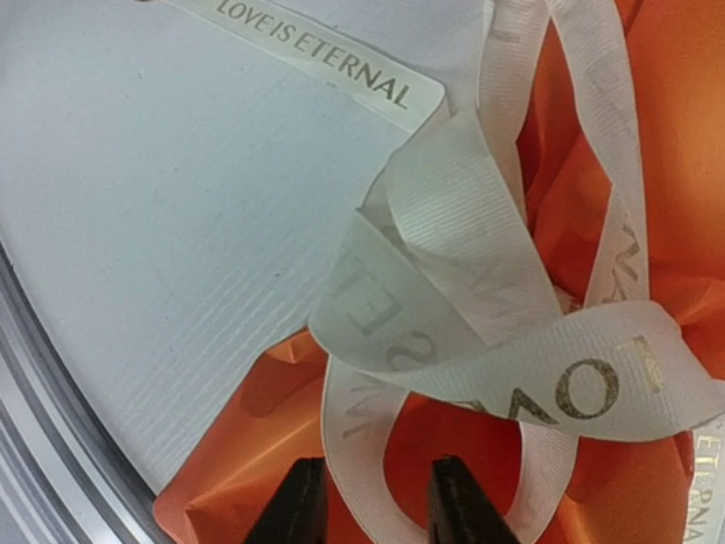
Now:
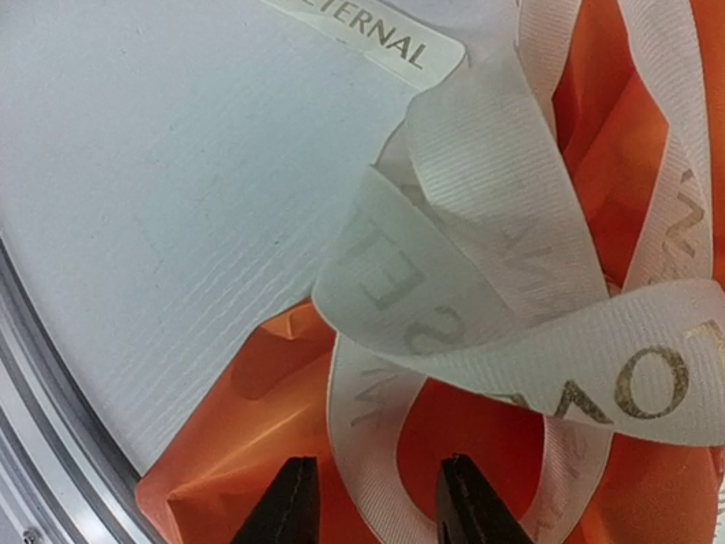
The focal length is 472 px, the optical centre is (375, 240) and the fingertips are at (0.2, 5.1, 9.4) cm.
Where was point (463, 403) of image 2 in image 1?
[449, 415]
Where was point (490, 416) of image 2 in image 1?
[475, 425]
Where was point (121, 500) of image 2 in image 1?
[138, 519]
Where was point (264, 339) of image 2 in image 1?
[269, 364]
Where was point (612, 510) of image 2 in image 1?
[587, 509]
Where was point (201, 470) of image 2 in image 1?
[216, 482]
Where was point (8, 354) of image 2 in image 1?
[27, 385]
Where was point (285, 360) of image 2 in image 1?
[288, 381]
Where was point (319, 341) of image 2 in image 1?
[318, 363]
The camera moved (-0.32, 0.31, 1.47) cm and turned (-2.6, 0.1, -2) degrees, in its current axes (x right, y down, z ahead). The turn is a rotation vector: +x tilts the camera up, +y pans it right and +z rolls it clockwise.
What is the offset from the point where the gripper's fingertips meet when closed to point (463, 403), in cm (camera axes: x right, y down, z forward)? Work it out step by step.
Same point in image 1: (449, 415)
Lens distortion: small
Without the rotation = (449, 415) rotated by (2.6, -0.1, 2) degrees = (441, 393)
Disparity in x = 441 - 463 = -22 px
Pixels from centre = 441 - 375 = 66 px
Depth = (focal length × move right - pixels from centre × move ahead) / disparity = (472 × (-0.32) - 66 × 1.47) / (-22) = (-151.04 - 97.02) / (-22) = -248.06 / (-22) = 11.3 cm
Right of the camera ≈ 2.2 cm
Down from the camera ≈ 4.1 cm
Offset = (right, down, depth) - fingertips = (2.2, 4.1, 11.3) - (0.2, 5.1, 9.4) = (2.0, -1.0, 1.9) cm
Between the fingers? no
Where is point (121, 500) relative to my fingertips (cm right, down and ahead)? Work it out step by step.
Same point in image 1: (138, 519)
Lens distortion: too large to triangulate
Depth ≈ 16.5 cm
Right of the camera ≈ -11.2 cm
Down from the camera ≈ 11.5 cm
Offset = (right, down, depth) - fingertips = (-11.2, 11.5, 16.5) - (0.2, 5.1, 9.4) = (-11.4, 6.4, 7.1) cm
Between the fingers? no
